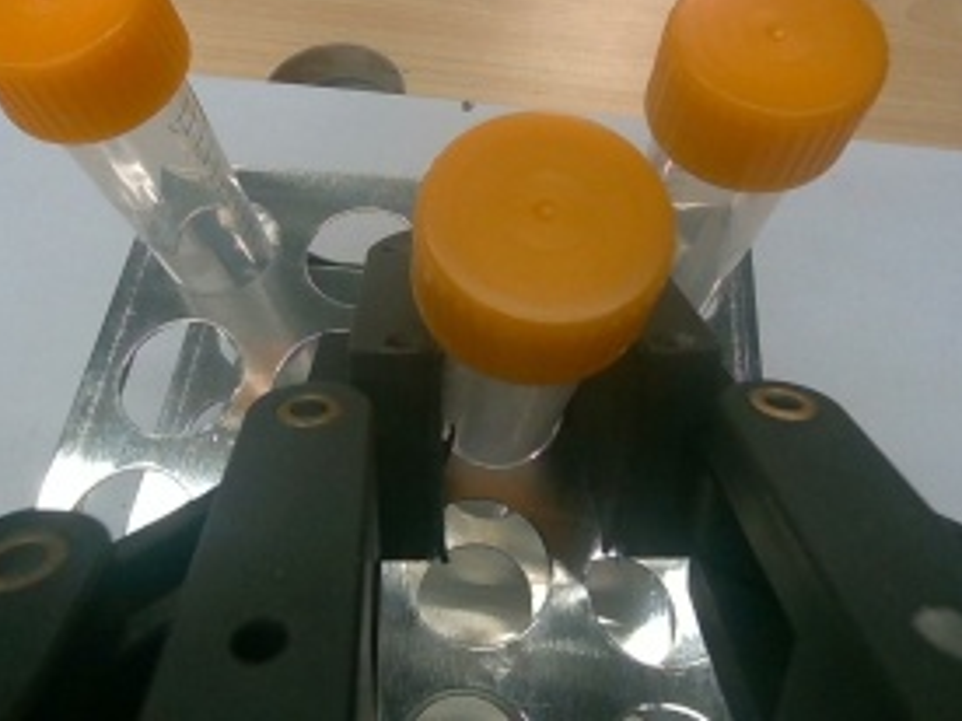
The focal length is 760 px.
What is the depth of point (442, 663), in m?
0.082
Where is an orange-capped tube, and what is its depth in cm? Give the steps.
Pixel: (771, 64)
Endpoints: (657, 54), (810, 178)
Apparent size = sqrt((810 - 657)**2 + (178 - 54)**2) = 197 px
Physical size ~ 1.9 cm
Distance = focal length * physical size / apparent size = 760 * 1.9 / 197 = 7.3 cm
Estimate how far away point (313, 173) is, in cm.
12.4
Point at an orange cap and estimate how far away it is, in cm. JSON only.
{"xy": [68, 29], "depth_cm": 7.2}
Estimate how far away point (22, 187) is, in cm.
22.2
